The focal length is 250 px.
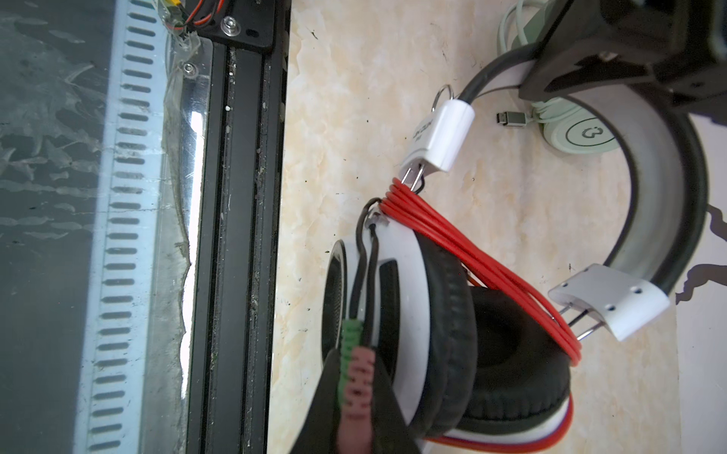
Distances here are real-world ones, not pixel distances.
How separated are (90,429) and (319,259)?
19.9 centimetres

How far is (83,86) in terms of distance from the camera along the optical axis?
19.1 cm

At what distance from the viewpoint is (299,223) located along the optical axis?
0.244 meters

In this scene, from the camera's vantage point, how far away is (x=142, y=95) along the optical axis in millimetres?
203

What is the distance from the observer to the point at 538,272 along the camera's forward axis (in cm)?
34.8

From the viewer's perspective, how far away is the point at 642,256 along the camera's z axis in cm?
15.2

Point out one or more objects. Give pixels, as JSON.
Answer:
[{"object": "white-and-black headset", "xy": [413, 314]}]

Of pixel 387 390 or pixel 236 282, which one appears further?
pixel 236 282

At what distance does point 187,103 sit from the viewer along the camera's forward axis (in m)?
0.213

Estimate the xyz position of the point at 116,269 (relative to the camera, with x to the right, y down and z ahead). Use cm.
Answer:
(-17.8, 3.9, 19.3)

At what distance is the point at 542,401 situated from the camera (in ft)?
0.372

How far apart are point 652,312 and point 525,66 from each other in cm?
14.1

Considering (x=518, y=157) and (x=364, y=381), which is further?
(x=518, y=157)

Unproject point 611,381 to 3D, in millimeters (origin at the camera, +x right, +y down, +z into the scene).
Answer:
(396, 239, 390)

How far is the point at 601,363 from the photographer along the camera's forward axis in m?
0.384

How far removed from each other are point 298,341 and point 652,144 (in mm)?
281

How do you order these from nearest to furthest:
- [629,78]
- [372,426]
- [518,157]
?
[372,426], [629,78], [518,157]

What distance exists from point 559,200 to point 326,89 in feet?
1.174
